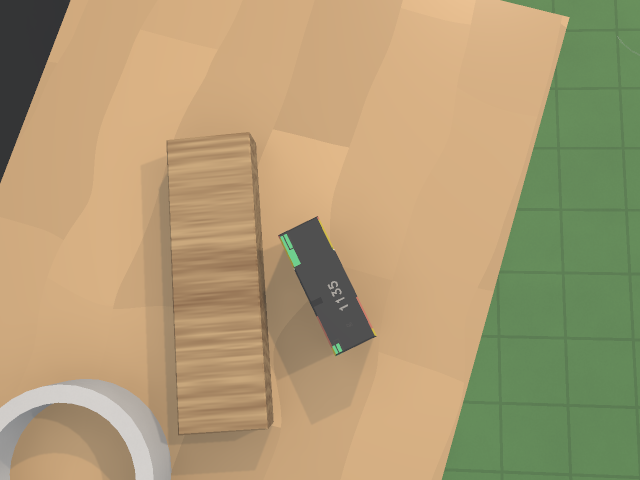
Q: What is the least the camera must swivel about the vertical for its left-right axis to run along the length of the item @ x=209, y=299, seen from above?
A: 86 degrees
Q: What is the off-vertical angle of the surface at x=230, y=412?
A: 90 degrees
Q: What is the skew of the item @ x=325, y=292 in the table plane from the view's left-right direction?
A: 64 degrees
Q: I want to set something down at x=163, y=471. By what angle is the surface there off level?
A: 90 degrees
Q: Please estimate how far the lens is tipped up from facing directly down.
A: 9 degrees
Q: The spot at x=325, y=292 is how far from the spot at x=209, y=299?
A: 6 centimeters
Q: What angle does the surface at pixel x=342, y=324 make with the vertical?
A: 90 degrees
